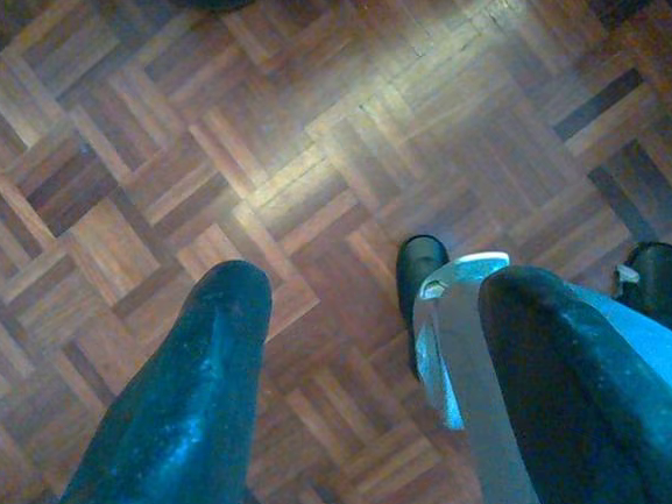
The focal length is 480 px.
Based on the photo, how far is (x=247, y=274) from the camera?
0.09m

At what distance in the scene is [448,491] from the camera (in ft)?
2.14

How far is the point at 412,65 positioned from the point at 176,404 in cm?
64.3

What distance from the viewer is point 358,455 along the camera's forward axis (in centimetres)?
65.9

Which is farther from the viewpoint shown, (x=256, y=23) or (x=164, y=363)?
(x=256, y=23)

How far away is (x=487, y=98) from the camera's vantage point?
24.58 inches

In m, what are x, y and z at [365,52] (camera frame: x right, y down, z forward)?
(0.038, -0.267, 0.627)

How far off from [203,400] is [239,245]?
61.4 centimetres

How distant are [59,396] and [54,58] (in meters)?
0.49

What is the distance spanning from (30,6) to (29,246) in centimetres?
33.7

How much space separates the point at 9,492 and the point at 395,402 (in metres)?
0.60

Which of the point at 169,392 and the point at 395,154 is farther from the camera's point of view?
the point at 395,154

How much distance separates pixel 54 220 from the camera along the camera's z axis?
26.61 inches

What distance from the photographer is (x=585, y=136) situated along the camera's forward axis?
613 millimetres

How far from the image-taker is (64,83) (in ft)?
2.18

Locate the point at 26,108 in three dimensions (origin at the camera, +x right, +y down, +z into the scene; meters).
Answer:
(-0.443, -0.205, 0.670)

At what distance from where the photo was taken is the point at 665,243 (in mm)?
614

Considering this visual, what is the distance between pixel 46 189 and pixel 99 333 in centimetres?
22.2

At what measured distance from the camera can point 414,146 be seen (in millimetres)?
625

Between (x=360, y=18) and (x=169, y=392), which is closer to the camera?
(x=169, y=392)

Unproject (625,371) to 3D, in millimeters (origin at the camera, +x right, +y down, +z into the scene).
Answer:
(39, 16, 62)
